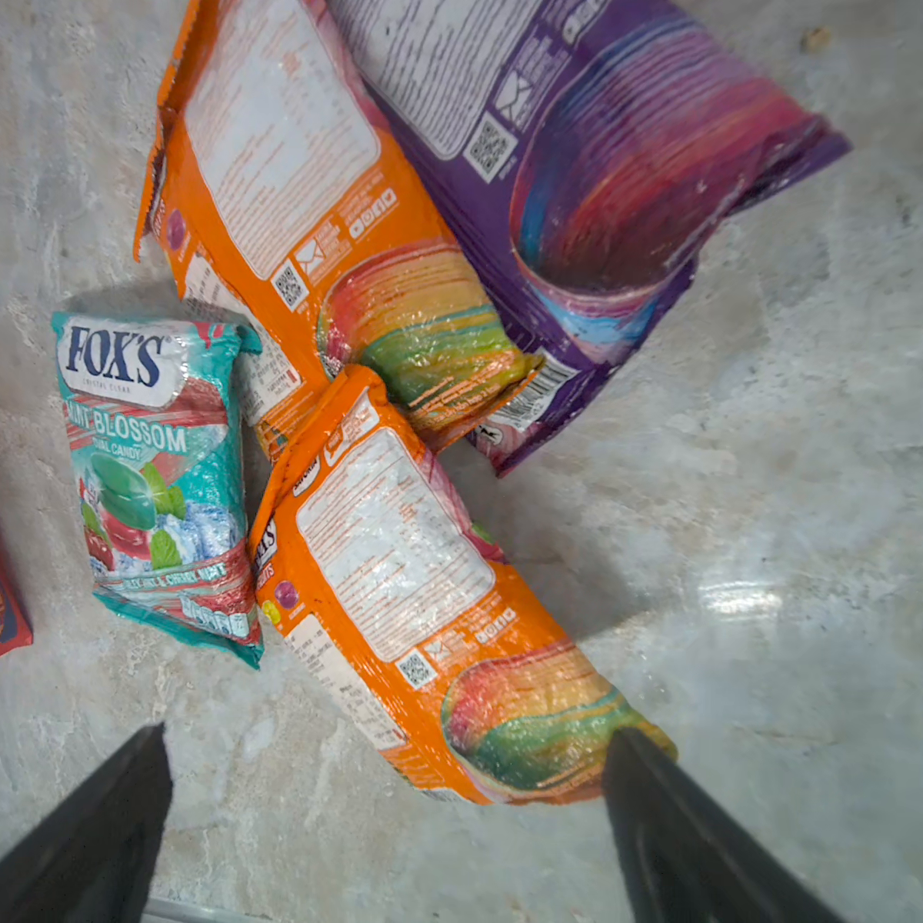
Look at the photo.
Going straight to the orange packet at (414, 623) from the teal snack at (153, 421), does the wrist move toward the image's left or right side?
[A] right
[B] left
A
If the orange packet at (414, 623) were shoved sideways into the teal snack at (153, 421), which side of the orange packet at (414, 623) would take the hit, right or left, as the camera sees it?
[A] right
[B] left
B
